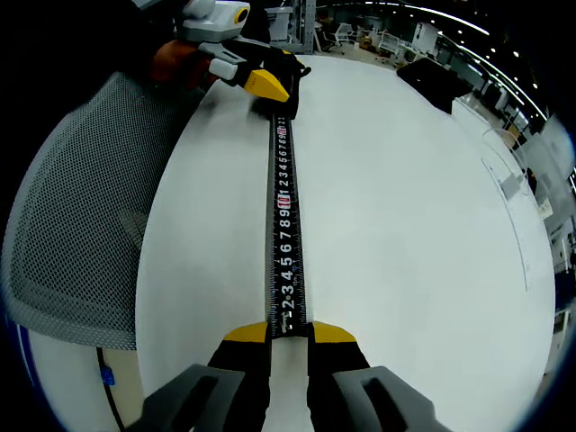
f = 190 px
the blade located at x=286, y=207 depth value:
0.146 meters
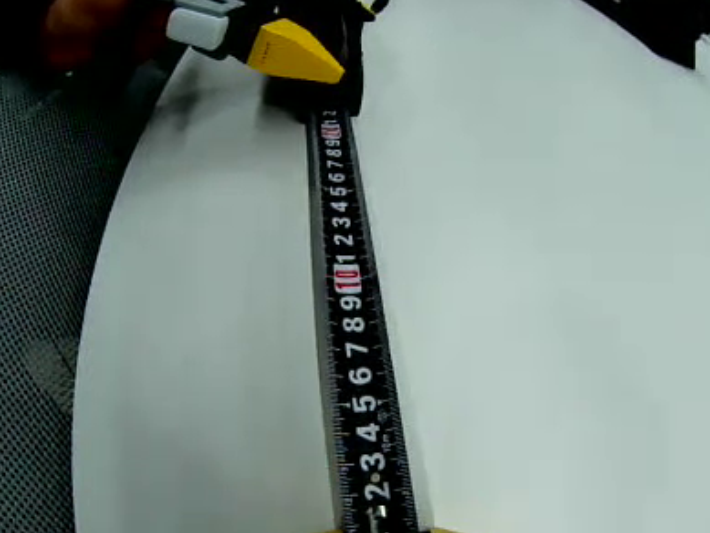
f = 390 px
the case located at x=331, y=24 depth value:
0.190 meters
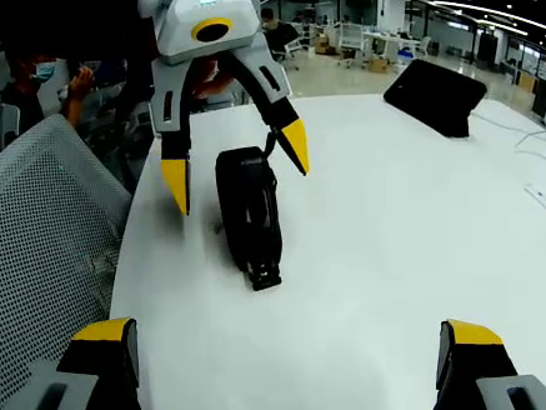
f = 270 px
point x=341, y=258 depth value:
0.227 meters
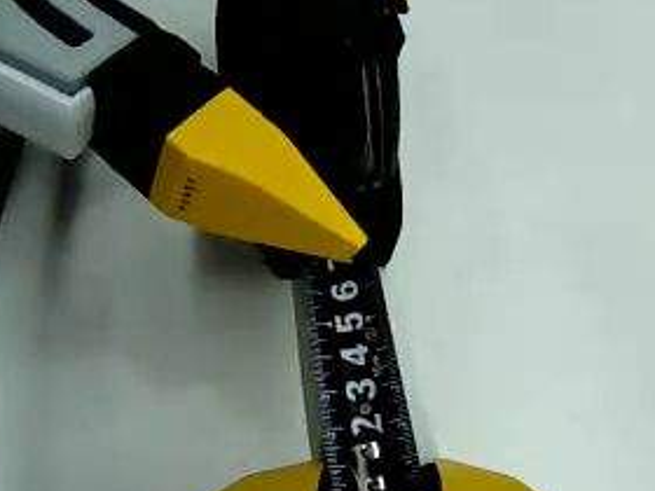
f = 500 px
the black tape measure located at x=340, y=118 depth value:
0.117 meters
